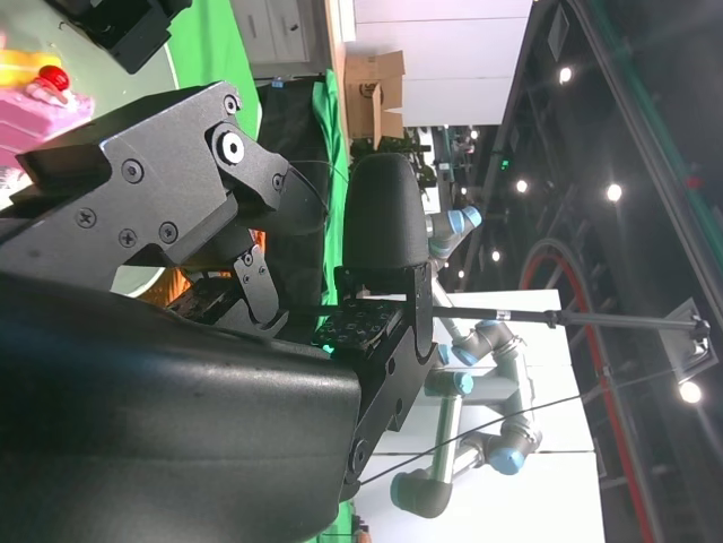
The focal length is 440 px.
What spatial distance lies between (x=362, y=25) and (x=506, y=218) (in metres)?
3.514

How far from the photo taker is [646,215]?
3010 mm

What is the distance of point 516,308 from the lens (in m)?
1.935

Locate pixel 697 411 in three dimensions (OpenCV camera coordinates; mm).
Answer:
(1998, 849, 2621)

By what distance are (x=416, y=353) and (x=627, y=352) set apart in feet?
12.593

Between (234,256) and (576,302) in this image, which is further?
(576,302)

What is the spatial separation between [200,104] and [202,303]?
7.8cm

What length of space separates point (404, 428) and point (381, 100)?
1583 millimetres

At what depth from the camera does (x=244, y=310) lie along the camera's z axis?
0.161m

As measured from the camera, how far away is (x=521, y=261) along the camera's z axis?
4.994m

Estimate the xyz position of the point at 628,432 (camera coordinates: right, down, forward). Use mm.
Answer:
(1875, 1159, 3106)

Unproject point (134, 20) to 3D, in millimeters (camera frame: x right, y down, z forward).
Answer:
(-145, -157, 274)

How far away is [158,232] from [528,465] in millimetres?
1872

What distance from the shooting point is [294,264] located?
0.985 m

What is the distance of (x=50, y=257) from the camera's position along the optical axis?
0.248 ft

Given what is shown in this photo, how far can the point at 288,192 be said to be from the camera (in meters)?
0.141

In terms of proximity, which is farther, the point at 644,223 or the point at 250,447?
the point at 644,223

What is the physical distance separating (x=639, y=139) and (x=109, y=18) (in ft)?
10.974

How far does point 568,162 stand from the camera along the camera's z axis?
3.878m

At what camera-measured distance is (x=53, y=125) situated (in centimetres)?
23.5

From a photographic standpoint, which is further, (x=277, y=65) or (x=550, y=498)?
(x=277, y=65)

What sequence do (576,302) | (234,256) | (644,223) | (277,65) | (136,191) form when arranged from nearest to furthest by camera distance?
(136,191)
(234,256)
(277,65)
(644,223)
(576,302)

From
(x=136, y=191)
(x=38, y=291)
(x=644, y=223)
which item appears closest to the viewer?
(x=38, y=291)
